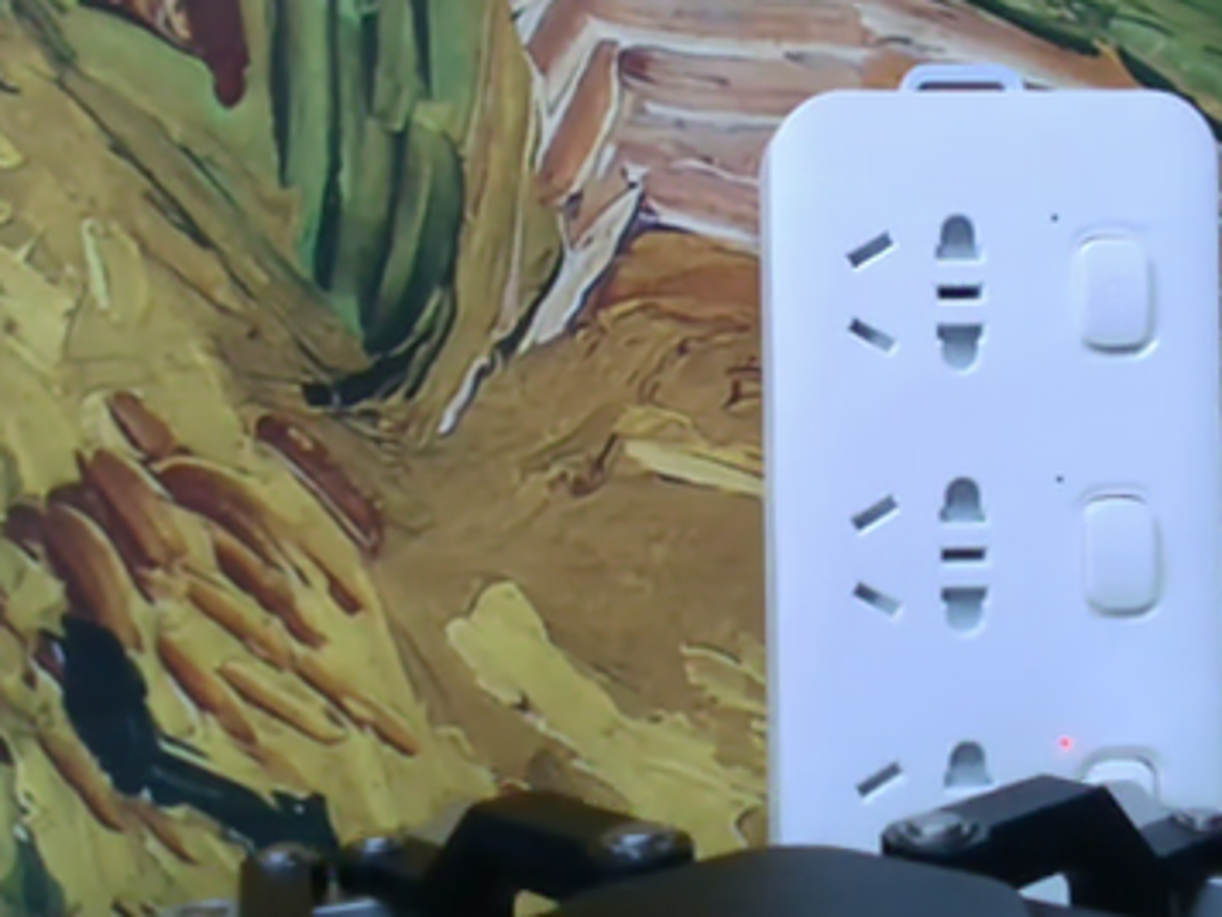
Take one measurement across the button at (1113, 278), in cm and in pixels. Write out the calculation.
True span ≈ 1.9 cm
Edges: (1113, 231), (1113, 352)
Span in the image = 352 - 231 = 121 px
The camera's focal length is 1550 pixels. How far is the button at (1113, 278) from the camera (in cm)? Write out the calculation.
Depth = focal length · true span / span in the image = 1550 · 1.9 / 121 = 24.3 cm
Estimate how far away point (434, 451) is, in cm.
26.3
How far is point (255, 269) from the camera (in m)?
0.261
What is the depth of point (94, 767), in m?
0.258
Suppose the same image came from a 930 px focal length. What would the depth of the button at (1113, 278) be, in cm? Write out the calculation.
Depth = focal length · true span / span in the image = 930 · 1.9 / 121 = 14.6 cm
